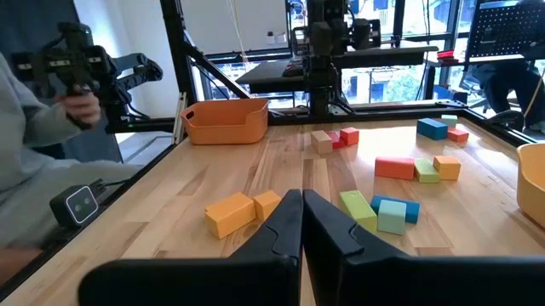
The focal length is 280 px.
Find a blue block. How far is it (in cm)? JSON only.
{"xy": [432, 128], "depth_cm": 58.7}
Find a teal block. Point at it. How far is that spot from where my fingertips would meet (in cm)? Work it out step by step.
Where the fingertips would meet: at (304, 201), depth: about 10.9 cm
Teal block: at (392, 211), depth: about 33.2 cm
Forward = object depth - fingertip depth = 33.2 - 10.9 = 22.3 cm
Right of the fingertips: about 12.8 cm
Down from the fingertips: about 5.1 cm
Total distance = sqrt(forward^2 + right^2 + down^2) = sqrt(22.3^2 + 12.8^2 + 5.1^2) = 26.2 cm
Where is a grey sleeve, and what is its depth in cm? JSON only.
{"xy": [49, 127], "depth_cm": 56.4}
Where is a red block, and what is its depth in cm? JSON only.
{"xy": [392, 167], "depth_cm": 45.3}
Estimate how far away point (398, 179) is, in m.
0.45
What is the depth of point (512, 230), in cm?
32.6
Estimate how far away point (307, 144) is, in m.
0.62
